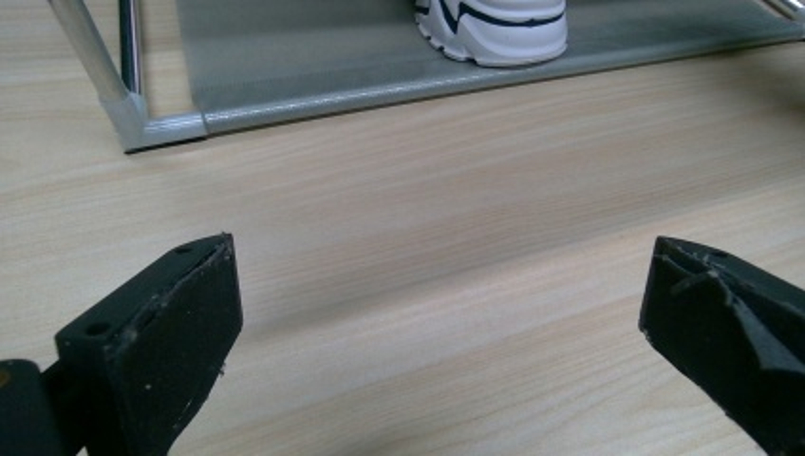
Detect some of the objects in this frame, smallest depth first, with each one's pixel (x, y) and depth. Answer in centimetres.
- gray fabric shoe rack: [251, 63]; 21.9 cm
- white shoe: [488, 33]; 22.2 cm

